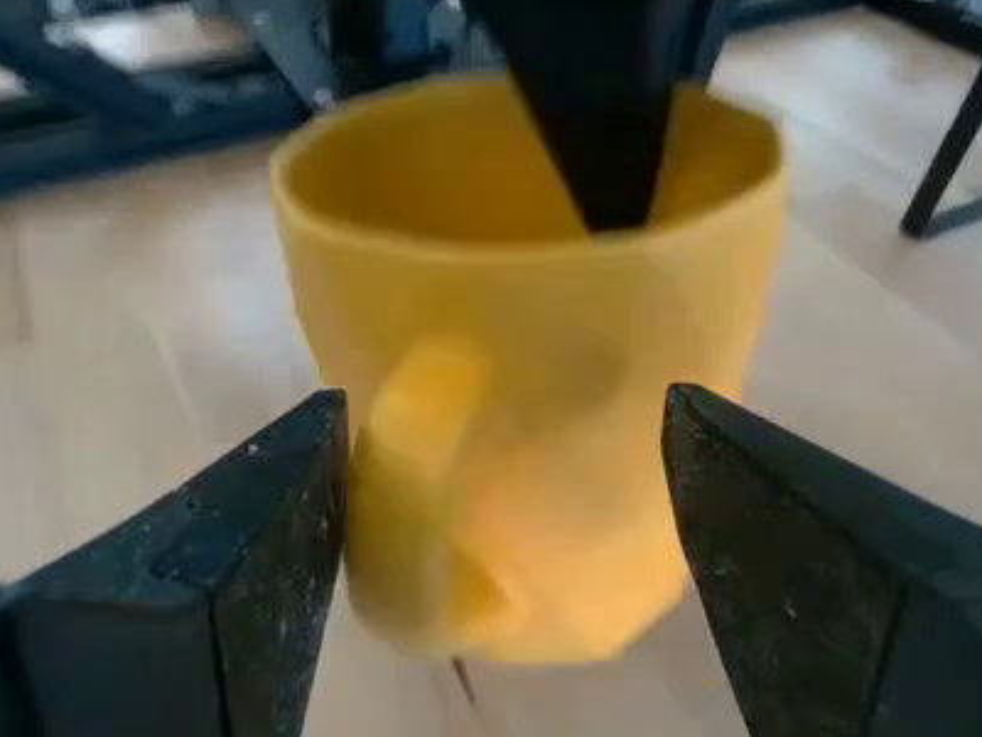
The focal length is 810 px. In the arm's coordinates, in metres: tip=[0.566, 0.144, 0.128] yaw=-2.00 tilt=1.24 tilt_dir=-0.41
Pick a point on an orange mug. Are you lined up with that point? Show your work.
Orange mug: pixel (531, 357)
Going straight down, the gripper lands at: (503, 644)
Gap right in the picture ~ 0.004 m
Gap up in the picture ~ 0.013 m
Picture right, in the arm's axes = (cos(yaw), sin(yaw)) = (cos(-2.00), sin(-2.00)) = (-0.416, -0.909)
Picture up, in the arm's axes = (-sin(yaw), cos(yaw)) = (0.909, -0.416)
Move = gap right * picture right + gap up * picture up = 0.004 * (-0.416, -0.909) + 0.013 * (0.909, -0.416) = (0.010, -0.009) m
New position = tip + move = (0.566, 0.144) + (0.010, -0.009) = (0.576, 0.135) m
Length of the move = sqrt(0.010**2 + (-0.009)**2) = 0.013 m
Lined up (within 0.02 m)? 0.013 < 0.02, so yes
